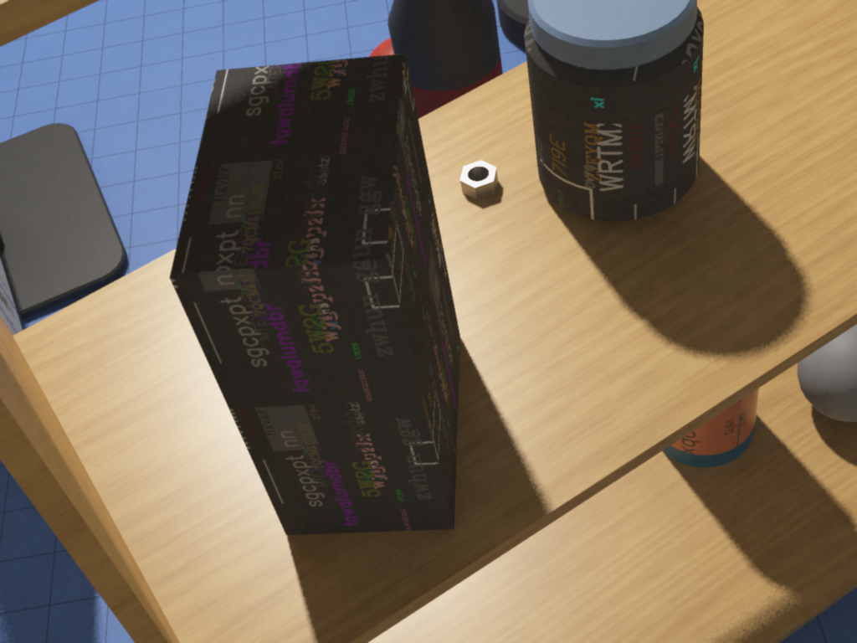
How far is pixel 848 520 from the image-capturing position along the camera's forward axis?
782 mm

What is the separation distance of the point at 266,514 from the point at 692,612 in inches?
14.04

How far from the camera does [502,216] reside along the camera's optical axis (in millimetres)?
586

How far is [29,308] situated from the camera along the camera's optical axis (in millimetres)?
1000

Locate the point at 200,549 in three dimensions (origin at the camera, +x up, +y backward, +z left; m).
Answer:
(-0.090, -0.494, 0.090)

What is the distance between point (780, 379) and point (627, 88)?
40.8cm

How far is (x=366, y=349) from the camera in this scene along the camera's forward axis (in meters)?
0.397

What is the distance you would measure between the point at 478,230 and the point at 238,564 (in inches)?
7.63

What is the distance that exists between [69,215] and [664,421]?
702 millimetres

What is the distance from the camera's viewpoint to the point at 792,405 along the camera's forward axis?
0.841 m

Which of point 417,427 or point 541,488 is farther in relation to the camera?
point 541,488

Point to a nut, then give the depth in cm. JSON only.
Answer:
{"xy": [479, 173], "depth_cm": 60.2}

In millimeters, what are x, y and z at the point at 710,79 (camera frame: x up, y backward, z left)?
(121, -626, -142)

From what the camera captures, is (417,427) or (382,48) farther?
(382,48)

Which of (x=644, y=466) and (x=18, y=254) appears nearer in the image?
(x=644, y=466)

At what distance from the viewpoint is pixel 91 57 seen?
1.219 meters

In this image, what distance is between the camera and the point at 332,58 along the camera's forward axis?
45.84 inches

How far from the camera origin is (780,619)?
747mm
